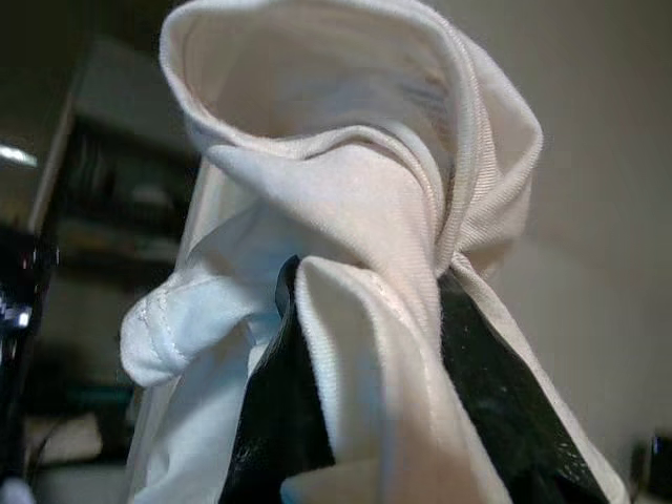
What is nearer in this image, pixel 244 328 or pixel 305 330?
pixel 305 330

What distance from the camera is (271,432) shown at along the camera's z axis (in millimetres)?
59

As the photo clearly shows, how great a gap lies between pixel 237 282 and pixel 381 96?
5.7cm

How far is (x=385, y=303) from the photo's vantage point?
0.06 meters

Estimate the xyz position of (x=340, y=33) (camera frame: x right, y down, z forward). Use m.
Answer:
(0.001, -0.038, 0.074)

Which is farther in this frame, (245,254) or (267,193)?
(245,254)

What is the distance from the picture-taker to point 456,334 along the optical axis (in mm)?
64

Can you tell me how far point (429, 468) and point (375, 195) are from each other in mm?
41

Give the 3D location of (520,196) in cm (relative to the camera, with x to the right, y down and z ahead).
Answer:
(3.7, -1.0, 8.6)

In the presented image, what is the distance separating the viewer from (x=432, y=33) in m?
0.06

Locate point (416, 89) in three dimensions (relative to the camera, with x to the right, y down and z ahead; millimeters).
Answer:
(14, -28, 77)

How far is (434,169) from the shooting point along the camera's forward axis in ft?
0.24

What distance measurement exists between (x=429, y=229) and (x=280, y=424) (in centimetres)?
3.8

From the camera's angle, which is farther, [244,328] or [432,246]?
[244,328]

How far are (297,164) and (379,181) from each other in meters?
0.01

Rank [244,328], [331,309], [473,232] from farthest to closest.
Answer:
1. [244,328]
2. [473,232]
3. [331,309]

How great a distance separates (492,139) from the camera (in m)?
0.08

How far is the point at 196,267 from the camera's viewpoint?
11.4 centimetres

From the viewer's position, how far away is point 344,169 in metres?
0.07

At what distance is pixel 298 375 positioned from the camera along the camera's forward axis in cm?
6.1

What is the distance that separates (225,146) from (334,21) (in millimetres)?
29

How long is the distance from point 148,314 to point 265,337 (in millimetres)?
36

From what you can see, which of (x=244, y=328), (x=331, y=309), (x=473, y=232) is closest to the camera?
(x=331, y=309)
